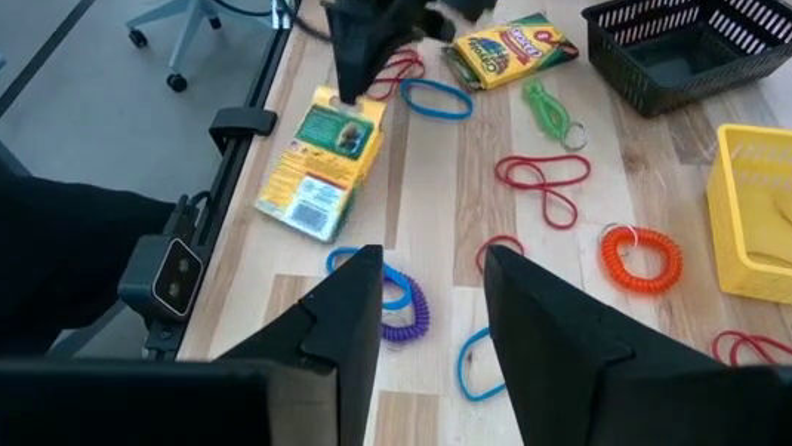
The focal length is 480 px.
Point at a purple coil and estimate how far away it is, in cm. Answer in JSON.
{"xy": [421, 313], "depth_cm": 32.8}
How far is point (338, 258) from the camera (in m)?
0.36
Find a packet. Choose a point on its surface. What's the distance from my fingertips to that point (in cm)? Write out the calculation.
Where the fingertips would meet: pixel (435, 263), depth ≈ 10.9 cm
Packet: pixel (319, 162), depth ≈ 38.0 cm
Forward = object depth − fingertip depth = 38.0 − 10.9 = 27.1 cm
Right of the fingertips ≈ -6.6 cm
Down from the fingertips ≈ -3.4 cm
Straight-line distance = √(forward² + right² + down²) = √(27.1² + (-6.6)² + (-3.4)²) = 28.1 cm
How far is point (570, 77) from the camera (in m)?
0.45
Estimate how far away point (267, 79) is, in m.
0.49
